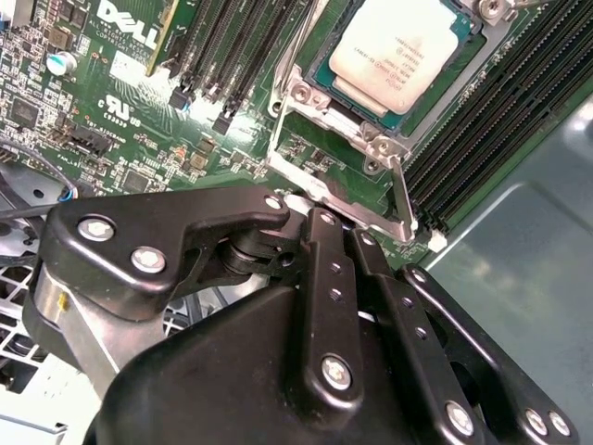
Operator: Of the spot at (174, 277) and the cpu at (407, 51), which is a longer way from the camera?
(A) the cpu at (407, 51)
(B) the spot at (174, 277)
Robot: A
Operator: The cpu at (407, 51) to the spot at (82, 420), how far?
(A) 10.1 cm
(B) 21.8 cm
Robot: B
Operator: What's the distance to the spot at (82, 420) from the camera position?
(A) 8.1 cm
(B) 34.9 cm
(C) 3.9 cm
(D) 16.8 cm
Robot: D
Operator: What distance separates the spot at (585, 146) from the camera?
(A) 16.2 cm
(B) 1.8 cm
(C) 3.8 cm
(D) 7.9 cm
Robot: A
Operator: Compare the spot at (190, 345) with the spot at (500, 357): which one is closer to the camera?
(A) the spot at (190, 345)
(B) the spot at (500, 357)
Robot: A
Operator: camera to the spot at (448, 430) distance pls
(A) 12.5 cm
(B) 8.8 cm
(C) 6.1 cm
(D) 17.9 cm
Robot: C
